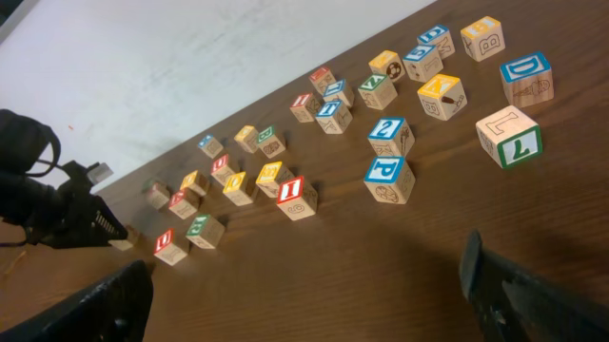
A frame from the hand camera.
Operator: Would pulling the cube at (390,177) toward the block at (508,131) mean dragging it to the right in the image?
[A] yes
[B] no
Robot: [A] yes
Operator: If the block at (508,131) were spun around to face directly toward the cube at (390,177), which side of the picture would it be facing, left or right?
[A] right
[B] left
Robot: [B] left
